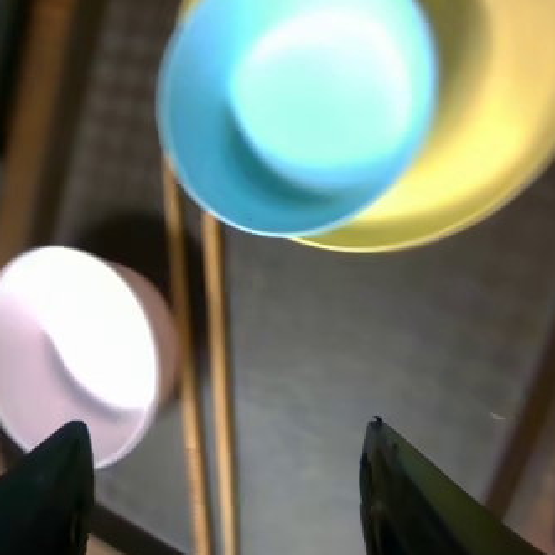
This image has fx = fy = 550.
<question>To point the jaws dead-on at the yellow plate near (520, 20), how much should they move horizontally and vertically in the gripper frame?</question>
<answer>Right 12.8 cm, up 7.2 cm.</answer>
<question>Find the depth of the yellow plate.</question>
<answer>23.1 cm.</answer>
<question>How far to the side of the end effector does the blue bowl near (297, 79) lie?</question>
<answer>Right 3.7 cm.</answer>
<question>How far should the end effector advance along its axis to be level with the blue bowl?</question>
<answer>21.2 cm.</answer>
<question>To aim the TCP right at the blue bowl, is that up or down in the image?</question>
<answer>Up.</answer>
